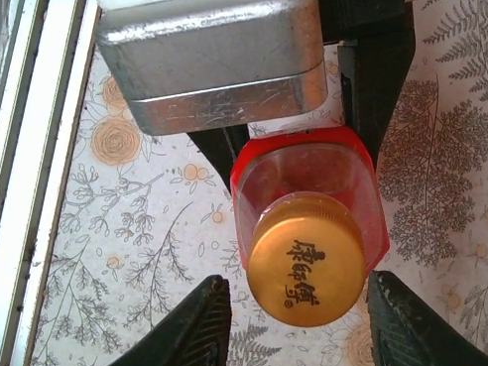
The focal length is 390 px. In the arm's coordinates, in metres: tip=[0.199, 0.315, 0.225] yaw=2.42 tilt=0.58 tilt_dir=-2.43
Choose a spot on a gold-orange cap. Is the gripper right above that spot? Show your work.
Gold-orange cap: pixel (305, 262)
Spot straight below the gripper: (299, 290)
Gap right in the image ≈ 0.001 m
Gap up in the image ≈ 0.008 m
Image right, in the arm's axes = (cos(yaw), sin(yaw)) = (cos(2.42), sin(2.42)) = (-0.751, 0.661)
Image up, in the arm's axes = (-sin(yaw), cos(yaw)) = (-0.661, -0.751)
Move = gap right × image right + gap up × image up = 0.001 × (-0.751, 0.661) + 0.008 × (-0.661, -0.751) = (-0.006, -0.005) m
New position = tip + move = (0.199, 0.315) + (-0.006, -0.005) = (0.193, 0.310) m
Length of the move = √((-0.006)² + (-0.005)²) = 0.008 m
Lined up (within 0.02 m)? 0.008 < 0.02, so yes
